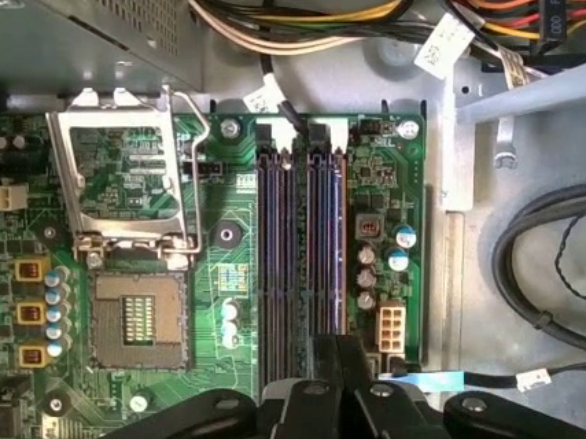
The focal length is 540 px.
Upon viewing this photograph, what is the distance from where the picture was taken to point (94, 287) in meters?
0.227

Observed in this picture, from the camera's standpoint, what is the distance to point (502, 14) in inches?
7.42

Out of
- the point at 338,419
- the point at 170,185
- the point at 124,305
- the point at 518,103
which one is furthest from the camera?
the point at 124,305

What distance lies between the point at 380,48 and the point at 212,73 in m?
0.072

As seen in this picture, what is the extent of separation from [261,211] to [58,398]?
0.121 m

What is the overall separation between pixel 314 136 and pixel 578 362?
5.69 inches

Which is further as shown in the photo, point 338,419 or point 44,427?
point 44,427

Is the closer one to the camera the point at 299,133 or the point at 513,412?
the point at 513,412

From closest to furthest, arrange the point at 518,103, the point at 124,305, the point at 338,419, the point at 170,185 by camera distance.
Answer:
the point at 338,419
the point at 518,103
the point at 170,185
the point at 124,305

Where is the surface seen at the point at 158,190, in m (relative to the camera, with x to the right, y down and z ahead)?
(-0.055, -0.012, 0.224)

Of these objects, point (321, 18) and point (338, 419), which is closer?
point (338, 419)

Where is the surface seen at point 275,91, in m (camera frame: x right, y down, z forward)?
(-0.007, -0.051, 0.215)

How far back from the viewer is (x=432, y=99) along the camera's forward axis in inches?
8.85

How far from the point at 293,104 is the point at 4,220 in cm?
13.1

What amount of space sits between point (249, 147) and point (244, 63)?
0.037 m

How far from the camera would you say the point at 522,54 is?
0.638 ft

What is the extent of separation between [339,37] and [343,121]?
36 millimetres

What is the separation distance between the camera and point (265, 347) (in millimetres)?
225

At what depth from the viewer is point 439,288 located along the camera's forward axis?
0.773 feet

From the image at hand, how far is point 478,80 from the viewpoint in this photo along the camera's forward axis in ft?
0.717

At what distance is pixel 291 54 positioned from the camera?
217mm

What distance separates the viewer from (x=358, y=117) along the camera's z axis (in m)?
0.217

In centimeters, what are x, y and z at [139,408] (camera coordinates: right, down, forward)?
(-6.6, 8.0, 23.3)
